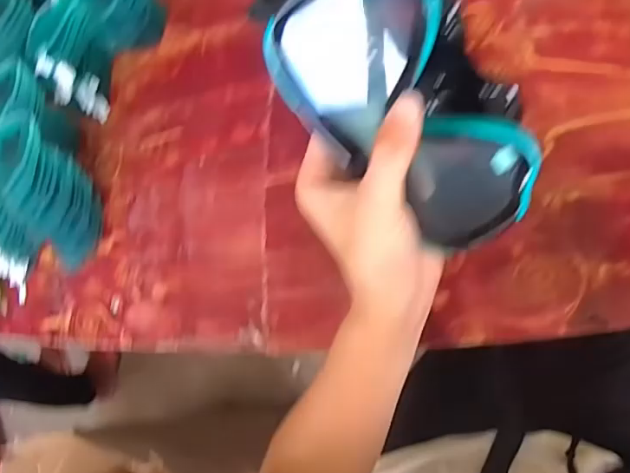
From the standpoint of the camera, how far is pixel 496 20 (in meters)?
0.449

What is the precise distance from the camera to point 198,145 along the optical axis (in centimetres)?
51.8

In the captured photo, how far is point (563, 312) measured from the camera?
38.0cm

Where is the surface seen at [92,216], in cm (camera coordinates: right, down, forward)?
(-23.8, -1.8, 52.6)

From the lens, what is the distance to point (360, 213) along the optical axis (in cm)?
26.4

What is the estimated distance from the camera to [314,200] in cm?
29.2

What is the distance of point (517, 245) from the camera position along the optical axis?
15.95 inches

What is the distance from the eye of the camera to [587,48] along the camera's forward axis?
41.6cm

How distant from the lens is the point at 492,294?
1.323ft

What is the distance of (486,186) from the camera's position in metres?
0.271

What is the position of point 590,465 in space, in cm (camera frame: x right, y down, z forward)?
(23.5, 21.5, 40.7)
